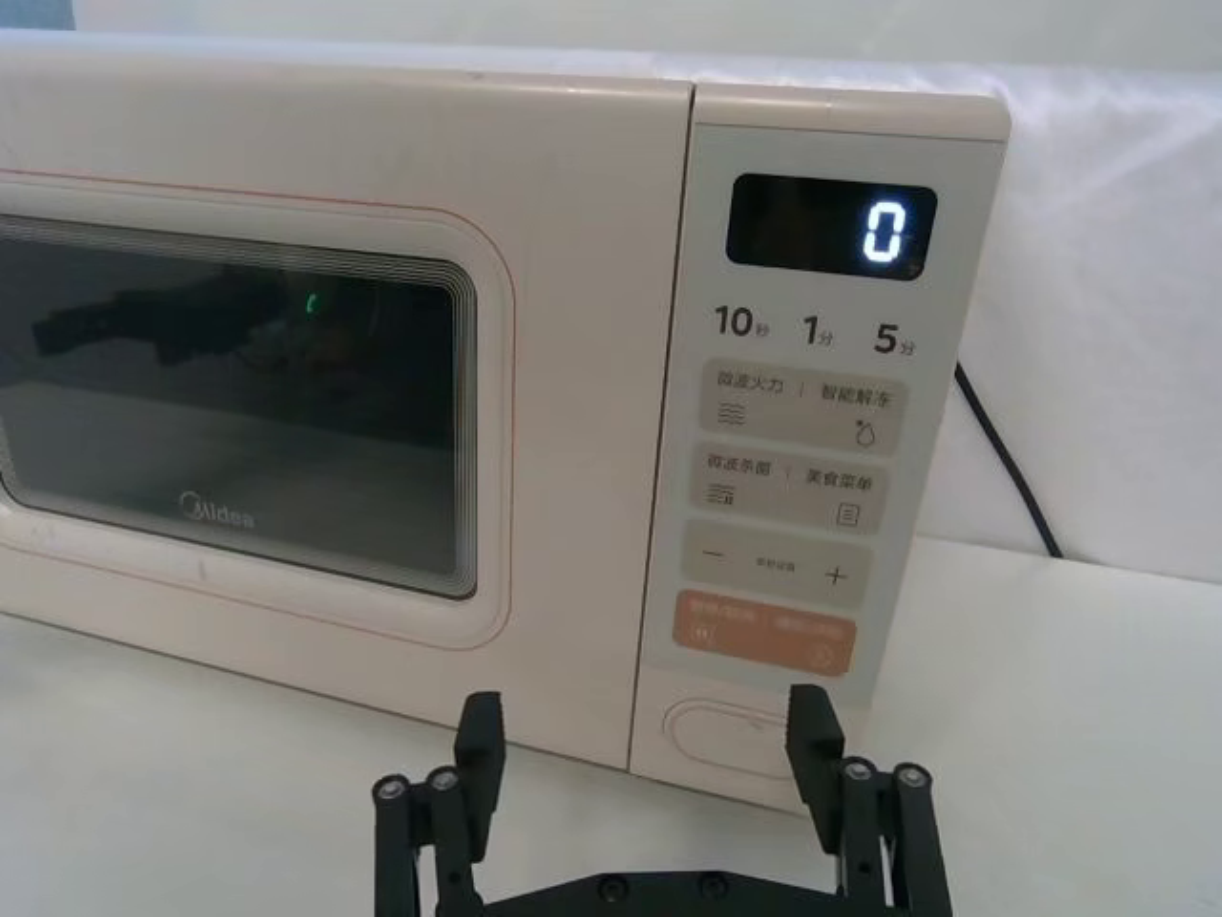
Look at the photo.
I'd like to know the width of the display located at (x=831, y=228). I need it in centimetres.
about 2.3 centimetres
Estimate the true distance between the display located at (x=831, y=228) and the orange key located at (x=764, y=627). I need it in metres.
about 0.126 metres
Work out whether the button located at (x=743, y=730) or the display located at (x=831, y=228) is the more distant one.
the button
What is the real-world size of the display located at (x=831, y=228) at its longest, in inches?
about 2.0 inches
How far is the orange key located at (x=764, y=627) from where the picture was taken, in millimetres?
about 246 millimetres
